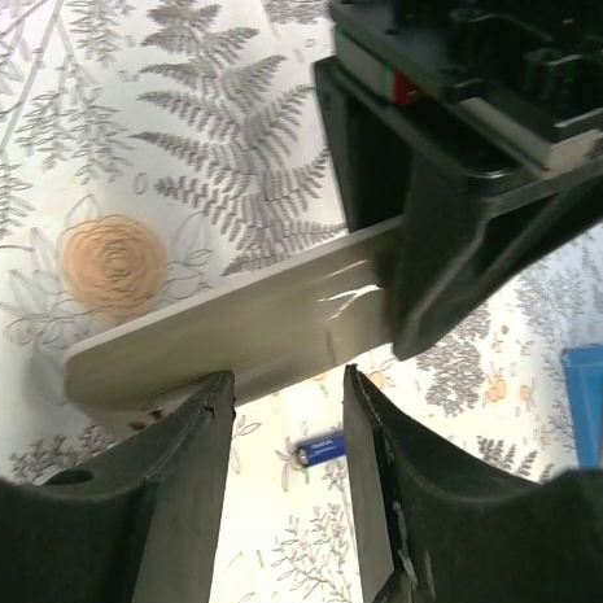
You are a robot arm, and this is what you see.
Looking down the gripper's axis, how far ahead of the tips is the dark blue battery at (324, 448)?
18 millimetres
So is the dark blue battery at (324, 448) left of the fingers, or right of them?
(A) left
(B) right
(B) right
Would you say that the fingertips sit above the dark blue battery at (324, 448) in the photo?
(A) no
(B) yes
(B) yes
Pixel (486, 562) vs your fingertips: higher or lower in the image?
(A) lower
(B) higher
(A) lower
